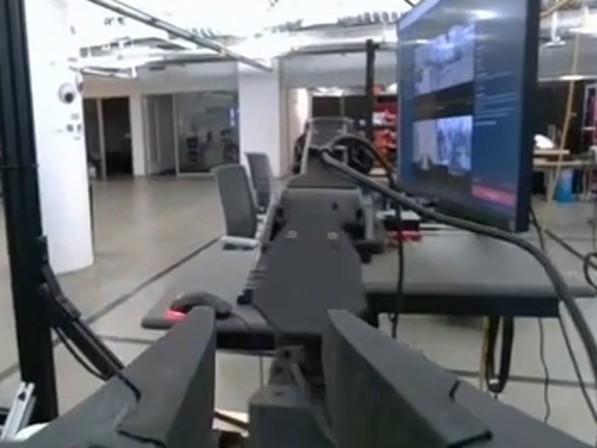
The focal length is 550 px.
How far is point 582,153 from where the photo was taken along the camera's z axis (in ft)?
17.787

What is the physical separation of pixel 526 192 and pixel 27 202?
2.143ft

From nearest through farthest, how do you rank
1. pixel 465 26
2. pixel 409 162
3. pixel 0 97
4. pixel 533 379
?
1. pixel 0 97
2. pixel 465 26
3. pixel 409 162
4. pixel 533 379

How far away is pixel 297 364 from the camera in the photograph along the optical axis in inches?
13.93

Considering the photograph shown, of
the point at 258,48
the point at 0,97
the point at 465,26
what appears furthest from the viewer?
the point at 258,48

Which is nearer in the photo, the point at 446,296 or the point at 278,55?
the point at 446,296

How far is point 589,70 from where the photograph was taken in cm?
527.2

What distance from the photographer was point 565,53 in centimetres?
521.4

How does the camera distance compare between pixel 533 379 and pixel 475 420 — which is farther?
pixel 533 379

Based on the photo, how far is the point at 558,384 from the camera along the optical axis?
108.93 inches

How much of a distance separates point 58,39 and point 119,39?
4.180 feet

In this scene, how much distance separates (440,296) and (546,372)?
2031mm

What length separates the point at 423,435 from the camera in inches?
2.61

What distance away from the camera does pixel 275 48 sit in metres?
5.090

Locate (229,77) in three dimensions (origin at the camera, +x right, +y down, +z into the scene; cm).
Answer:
(-66.7, -138.8, 520.5)

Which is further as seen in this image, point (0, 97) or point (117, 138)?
point (117, 138)

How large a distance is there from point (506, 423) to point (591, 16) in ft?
19.194

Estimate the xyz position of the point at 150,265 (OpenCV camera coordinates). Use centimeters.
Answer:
(-123.6, 34.4, 443.6)

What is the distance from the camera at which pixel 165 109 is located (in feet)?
17.390

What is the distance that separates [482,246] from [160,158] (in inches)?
177.77

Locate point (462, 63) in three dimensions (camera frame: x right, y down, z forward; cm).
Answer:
(27.0, -27.0, 98.4)

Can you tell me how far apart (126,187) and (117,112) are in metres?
0.765

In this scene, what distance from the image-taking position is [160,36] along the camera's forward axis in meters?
5.002
